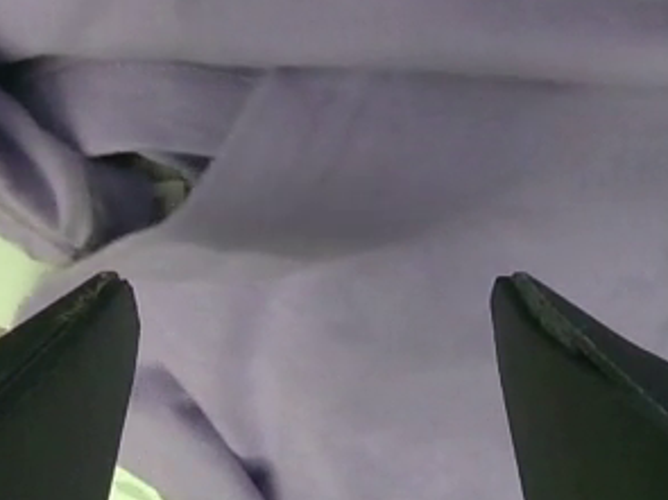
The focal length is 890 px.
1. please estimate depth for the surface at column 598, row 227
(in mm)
190
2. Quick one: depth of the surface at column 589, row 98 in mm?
175
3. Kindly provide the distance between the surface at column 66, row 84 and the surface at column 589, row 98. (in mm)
106
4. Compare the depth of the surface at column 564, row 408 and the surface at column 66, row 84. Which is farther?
surface at column 66, row 84
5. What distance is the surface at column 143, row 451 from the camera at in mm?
246
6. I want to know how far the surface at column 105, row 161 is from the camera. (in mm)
190
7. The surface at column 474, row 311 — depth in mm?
210
